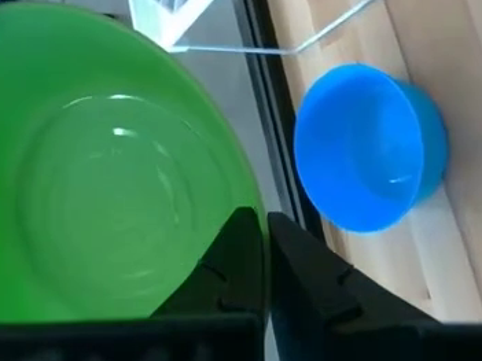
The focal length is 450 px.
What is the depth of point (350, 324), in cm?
5.7
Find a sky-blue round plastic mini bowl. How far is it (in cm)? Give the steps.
Position in the image: (371, 150)
Opposite edges: (315, 82), (413, 202)
Size in pixels = √((413 − 315)² + (202 − 82)²) = 155 px
Actual size ≈ 11.4 cm
Depth = focal length × actual size ÷ size in pixels = 450 × 11.4 ÷ 155 = 33.1 cm
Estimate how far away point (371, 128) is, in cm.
35.1
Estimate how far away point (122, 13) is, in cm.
319.6
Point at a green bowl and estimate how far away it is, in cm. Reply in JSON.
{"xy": [51, 177], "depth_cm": 14.3}
